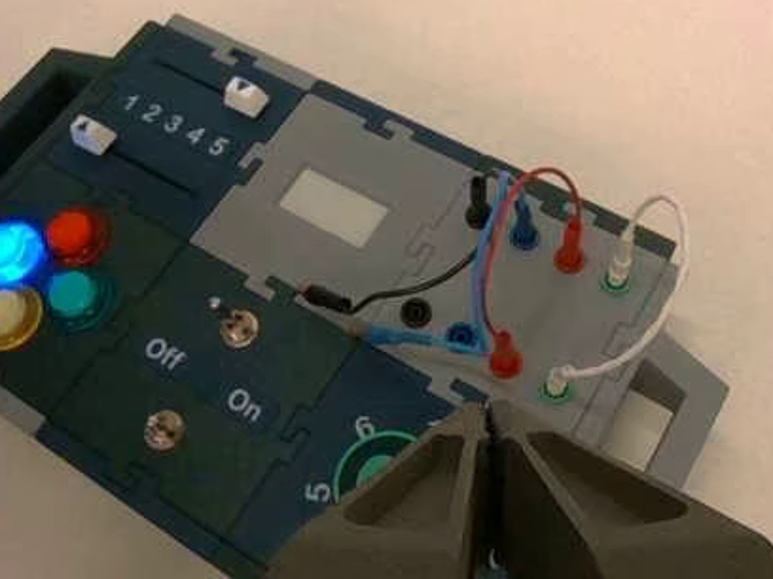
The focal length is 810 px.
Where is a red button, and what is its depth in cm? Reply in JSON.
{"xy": [76, 229], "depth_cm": 37.5}
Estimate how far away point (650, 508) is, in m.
0.093
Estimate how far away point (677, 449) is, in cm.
32.6
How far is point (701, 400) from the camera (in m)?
0.332
